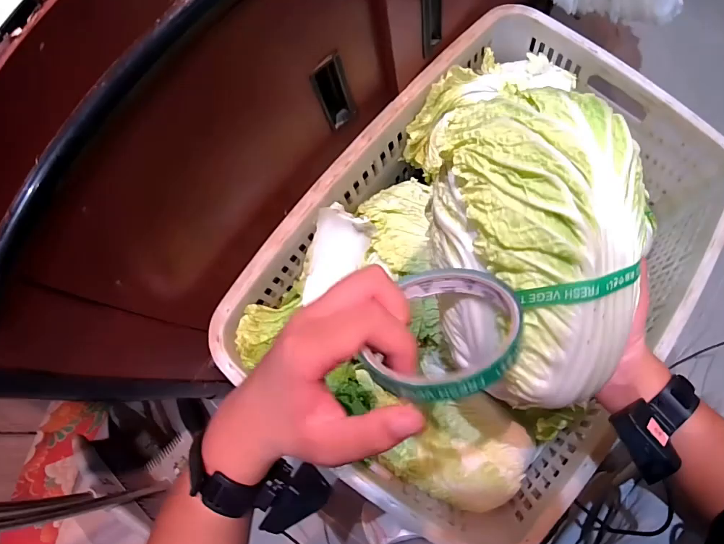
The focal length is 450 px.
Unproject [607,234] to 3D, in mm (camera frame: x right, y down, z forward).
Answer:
(134, -20, 218)

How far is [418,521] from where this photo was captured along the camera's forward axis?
1.300 feet

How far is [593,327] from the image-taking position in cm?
22.4

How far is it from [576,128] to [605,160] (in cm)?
2.5

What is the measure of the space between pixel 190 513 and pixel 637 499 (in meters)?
0.432

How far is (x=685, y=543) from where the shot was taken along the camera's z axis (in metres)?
0.297

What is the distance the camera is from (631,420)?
0.895ft

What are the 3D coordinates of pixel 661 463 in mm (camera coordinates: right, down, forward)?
(217, 154, 260)

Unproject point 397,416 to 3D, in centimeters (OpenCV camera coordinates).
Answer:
(1.4, 6.7, 19.9)

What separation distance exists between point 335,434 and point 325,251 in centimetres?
32.2

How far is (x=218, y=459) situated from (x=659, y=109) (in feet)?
2.045

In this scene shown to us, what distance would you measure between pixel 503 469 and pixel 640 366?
232 millimetres

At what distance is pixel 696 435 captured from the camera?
0.272 meters

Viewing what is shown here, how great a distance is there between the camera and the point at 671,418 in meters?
0.281

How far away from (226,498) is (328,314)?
155mm

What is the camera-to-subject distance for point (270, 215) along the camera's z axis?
496mm

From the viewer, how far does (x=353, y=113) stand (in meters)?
0.473

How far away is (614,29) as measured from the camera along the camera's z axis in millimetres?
873
